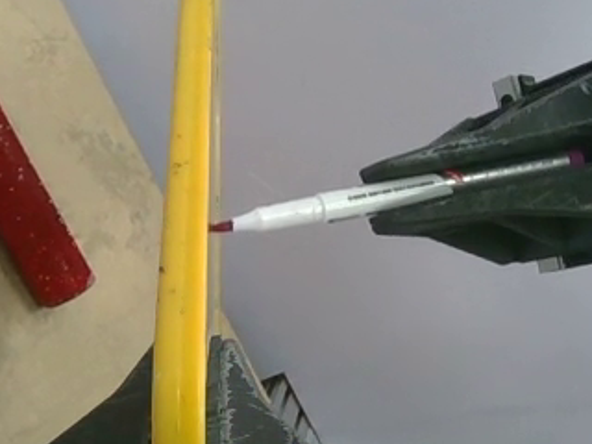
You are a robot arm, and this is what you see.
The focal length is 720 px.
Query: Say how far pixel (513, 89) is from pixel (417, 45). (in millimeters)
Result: 415
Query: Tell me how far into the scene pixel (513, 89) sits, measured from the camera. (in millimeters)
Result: 295
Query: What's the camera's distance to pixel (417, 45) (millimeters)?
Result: 693
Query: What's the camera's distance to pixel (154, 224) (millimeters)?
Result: 678
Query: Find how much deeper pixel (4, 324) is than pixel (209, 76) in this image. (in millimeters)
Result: 310
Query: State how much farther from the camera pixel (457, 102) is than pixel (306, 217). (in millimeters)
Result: 472
